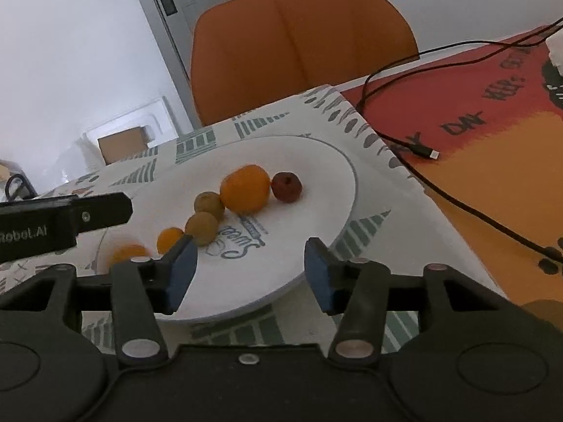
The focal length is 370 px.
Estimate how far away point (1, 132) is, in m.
1.685
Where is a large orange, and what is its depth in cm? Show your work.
Position in the image: (244, 192)
Edge pixels: (224, 204), (269, 178)
Size in pixels = √((269 − 224)² + (204 − 178)²) = 52 px
Actual size ≈ 4.3 cm
Depth = focal length × actual size ÷ size in pixels = 370 × 4.3 ÷ 52 = 30.6 cm
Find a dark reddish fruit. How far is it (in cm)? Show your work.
Position in the image: (285, 185)
Edge pixels: (271, 187), (302, 187)
Size in pixels = 302 − 271 = 31 px
Actual size ≈ 2.6 cm
Depth = focal length × actual size ÷ size in pixels = 370 × 2.6 ÷ 31 = 31.0 cm
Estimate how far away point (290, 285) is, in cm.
18.5
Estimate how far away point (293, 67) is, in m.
0.771
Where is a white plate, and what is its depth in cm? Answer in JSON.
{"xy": [253, 262], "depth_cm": 25.6}
